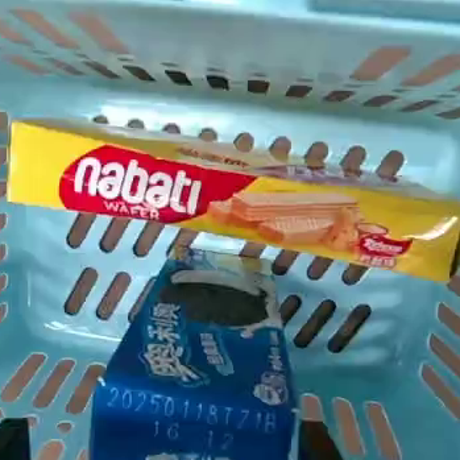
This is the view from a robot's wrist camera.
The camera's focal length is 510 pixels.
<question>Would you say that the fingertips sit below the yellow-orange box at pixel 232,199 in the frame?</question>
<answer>Yes.</answer>
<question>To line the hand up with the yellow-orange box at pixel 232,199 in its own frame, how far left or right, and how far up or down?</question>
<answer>The in-plane displacement from the gripper axis to the yellow-orange box at pixel 232,199 amounts to 2.3 centimeters to the right and 7.1 centimeters up.</answer>
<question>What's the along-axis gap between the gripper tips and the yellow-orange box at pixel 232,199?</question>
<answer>Roughly 6.7 centimeters ahead of the tips.</answer>
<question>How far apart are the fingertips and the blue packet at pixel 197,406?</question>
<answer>Something like 1.3 centimeters.</answer>
